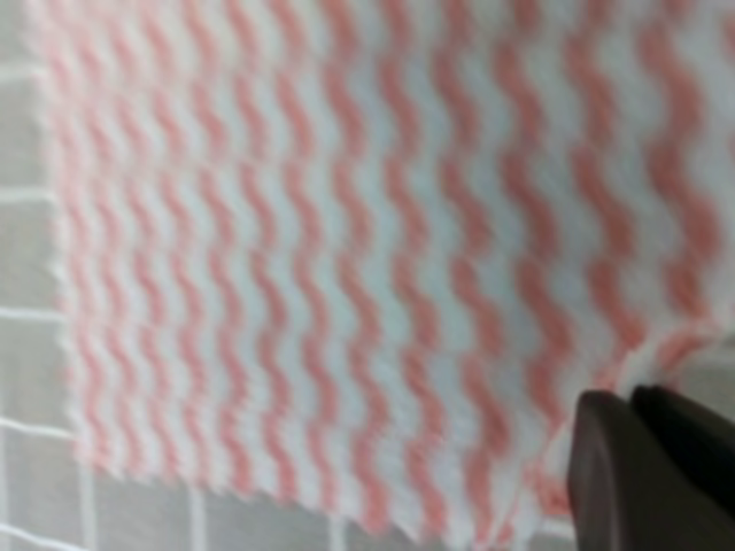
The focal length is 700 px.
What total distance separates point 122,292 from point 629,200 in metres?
0.145

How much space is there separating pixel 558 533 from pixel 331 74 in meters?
0.116

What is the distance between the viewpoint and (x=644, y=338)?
138mm

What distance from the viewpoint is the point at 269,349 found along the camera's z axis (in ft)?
0.607

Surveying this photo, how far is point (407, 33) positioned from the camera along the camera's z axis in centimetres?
15.8

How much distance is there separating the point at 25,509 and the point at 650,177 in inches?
8.88

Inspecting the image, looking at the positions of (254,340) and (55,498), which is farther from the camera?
(55,498)

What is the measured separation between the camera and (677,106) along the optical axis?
13.2 centimetres

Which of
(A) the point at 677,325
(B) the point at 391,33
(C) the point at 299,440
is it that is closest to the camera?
(A) the point at 677,325

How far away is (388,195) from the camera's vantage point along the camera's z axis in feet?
0.536

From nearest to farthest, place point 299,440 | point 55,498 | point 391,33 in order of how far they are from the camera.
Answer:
point 391,33 → point 299,440 → point 55,498

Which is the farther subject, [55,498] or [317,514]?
[55,498]

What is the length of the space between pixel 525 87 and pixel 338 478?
0.338 ft

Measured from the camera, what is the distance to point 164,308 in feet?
0.666

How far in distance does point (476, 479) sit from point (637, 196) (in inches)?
2.77

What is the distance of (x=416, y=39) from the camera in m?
0.157

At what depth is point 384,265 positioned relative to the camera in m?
0.166

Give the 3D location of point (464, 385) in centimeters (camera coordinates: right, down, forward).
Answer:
(2.5, 2.0, 15.8)

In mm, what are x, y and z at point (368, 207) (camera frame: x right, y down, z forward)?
(3, -21, 166)

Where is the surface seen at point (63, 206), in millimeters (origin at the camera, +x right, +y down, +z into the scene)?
(-91, -28, 221)

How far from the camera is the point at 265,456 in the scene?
18.9 centimetres

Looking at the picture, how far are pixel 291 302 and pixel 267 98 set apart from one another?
0.052m
